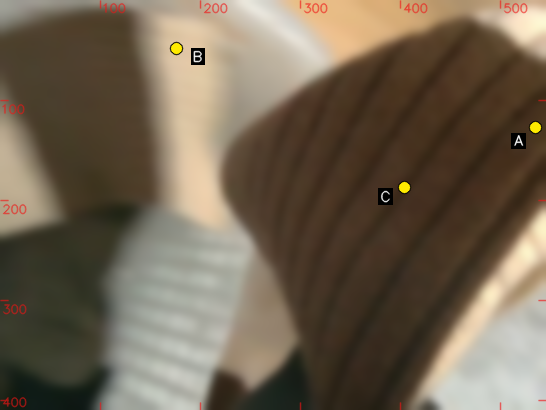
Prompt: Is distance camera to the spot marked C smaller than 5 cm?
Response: no

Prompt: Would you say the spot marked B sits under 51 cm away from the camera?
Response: yes

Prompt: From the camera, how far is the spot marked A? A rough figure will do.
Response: 7 cm

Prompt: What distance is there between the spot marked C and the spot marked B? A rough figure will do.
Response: 18 cm

